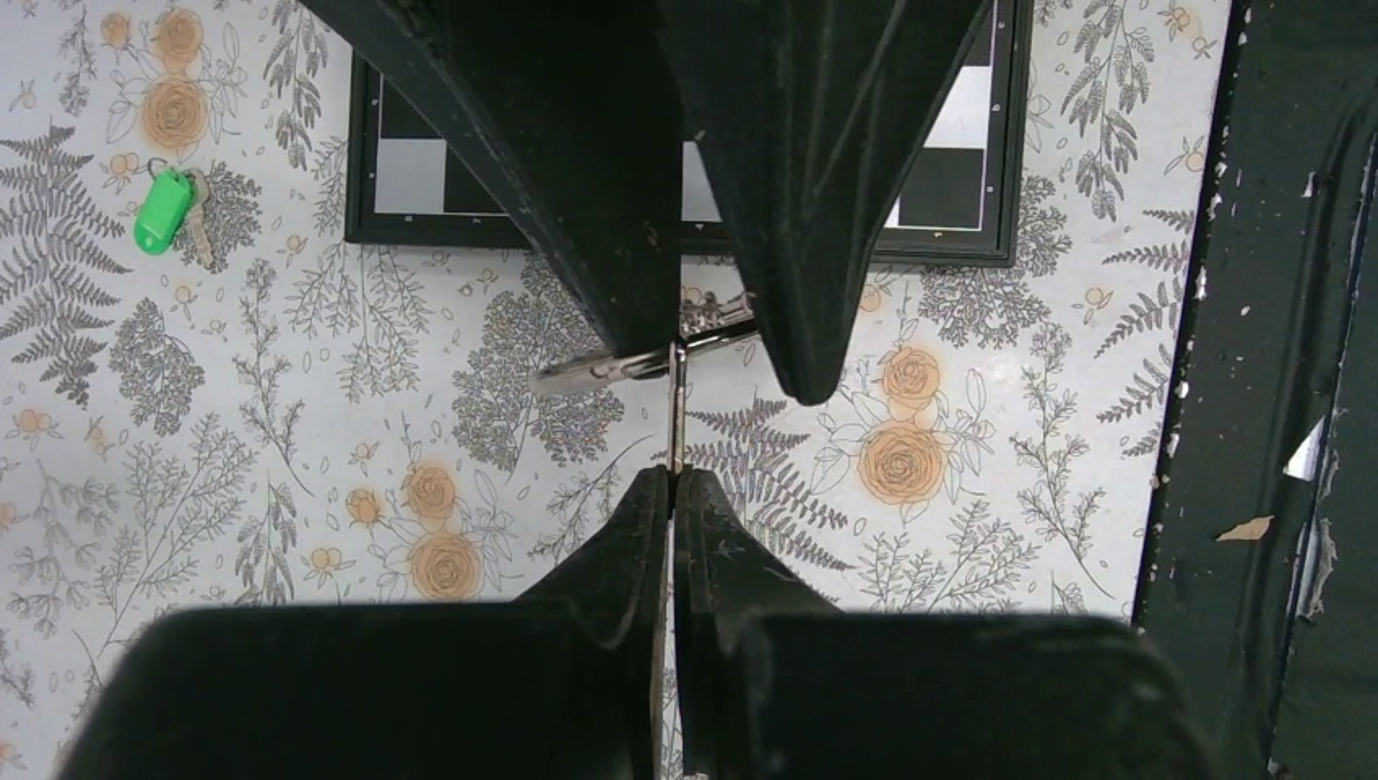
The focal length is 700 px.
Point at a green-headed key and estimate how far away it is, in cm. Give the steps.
Location: (169, 199)
Edges: (144, 248), (181, 174)
Size in pixels = sqrt((181 - 144)^2 + (248 - 174)^2) = 83 px
Physical size: about 4.6 cm
Depth = focal length * physical size / size in pixels = 700 * 4.6 / 83 = 38.8 cm
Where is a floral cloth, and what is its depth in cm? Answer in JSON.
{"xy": [285, 442], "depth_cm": 37.4}
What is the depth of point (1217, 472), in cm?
31.3
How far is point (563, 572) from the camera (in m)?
0.088
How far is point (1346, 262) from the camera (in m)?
0.303
